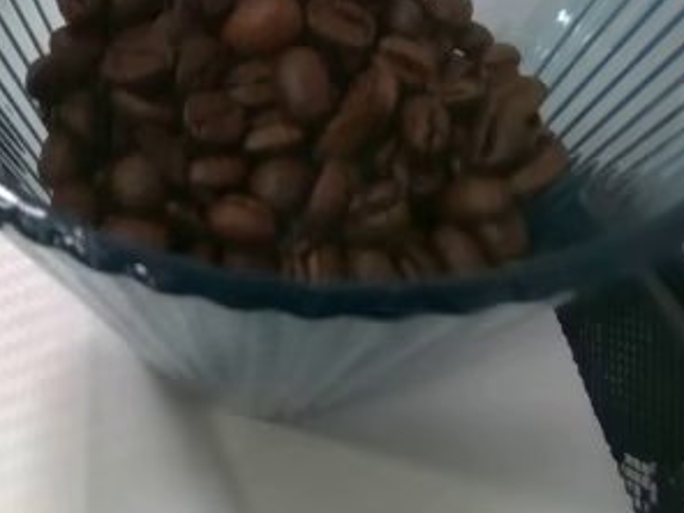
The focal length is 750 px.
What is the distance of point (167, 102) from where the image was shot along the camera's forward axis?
0.375 feet

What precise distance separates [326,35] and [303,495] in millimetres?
83

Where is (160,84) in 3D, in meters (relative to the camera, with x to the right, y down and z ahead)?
(-0.028, -0.027, 0.114)

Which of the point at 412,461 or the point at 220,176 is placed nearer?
the point at 220,176

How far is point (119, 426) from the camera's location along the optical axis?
0.464ft

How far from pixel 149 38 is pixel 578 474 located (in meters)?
0.111

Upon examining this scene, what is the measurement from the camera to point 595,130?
0.391 feet

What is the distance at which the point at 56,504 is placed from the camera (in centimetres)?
13.5

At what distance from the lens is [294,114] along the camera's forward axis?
11.5cm

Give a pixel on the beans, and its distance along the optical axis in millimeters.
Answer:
(296,79), 115 millimeters

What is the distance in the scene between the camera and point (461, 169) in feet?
0.395

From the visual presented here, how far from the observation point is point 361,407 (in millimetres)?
150

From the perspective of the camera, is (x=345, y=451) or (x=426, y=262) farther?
(x=345, y=451)

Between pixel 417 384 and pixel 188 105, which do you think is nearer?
pixel 188 105

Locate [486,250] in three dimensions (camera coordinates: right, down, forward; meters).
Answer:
(0.020, -0.001, 0.116)

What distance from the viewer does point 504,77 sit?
0.128 m

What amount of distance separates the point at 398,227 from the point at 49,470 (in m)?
0.080
